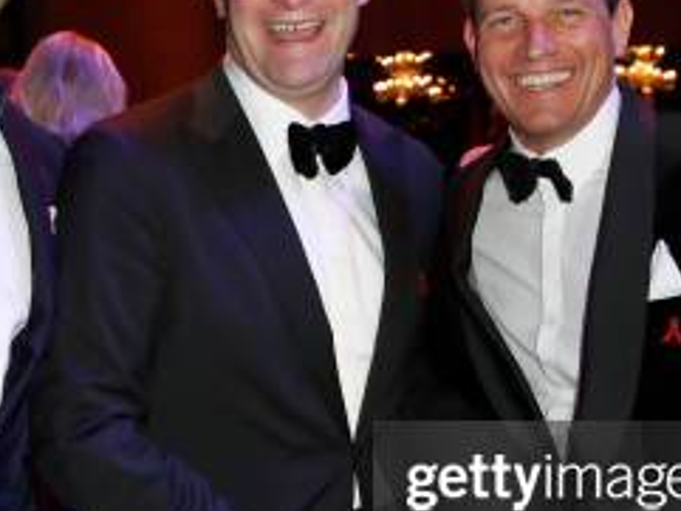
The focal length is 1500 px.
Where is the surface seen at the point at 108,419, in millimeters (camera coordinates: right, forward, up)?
(-274, 1754, -194)

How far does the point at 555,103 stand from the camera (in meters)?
1.97

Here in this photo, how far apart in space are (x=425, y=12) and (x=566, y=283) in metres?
14.6

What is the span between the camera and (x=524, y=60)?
78.1 inches

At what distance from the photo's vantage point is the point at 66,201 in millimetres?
1872

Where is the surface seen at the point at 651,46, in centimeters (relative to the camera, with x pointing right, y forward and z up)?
(318, 1586, 214)

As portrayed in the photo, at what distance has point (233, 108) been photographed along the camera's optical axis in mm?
1945

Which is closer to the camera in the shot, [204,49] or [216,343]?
[216,343]

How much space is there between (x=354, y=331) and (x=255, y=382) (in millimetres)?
168

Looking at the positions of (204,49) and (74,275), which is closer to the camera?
(74,275)

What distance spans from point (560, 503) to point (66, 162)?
754mm

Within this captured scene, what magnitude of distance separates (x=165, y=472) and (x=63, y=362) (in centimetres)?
19

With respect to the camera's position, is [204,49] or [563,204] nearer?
[563,204]

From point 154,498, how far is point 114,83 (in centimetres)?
237

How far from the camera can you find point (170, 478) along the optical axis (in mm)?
1734

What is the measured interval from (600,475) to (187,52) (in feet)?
34.1

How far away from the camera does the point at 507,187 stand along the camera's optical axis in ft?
6.44

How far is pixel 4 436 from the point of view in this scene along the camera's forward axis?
1.84 m

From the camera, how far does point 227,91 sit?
6.47 ft

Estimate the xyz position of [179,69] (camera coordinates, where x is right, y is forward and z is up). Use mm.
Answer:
(-1210, 11259, 1398)

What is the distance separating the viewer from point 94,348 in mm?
1778
